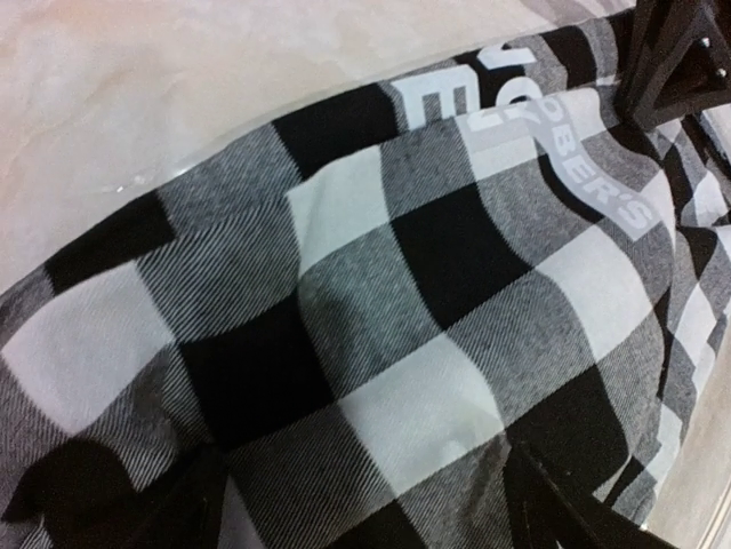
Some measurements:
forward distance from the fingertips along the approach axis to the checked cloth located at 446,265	39mm
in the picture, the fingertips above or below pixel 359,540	above
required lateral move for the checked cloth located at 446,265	right
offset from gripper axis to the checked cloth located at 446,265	24mm to the right; 41mm up
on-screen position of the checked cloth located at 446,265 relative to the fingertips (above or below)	above
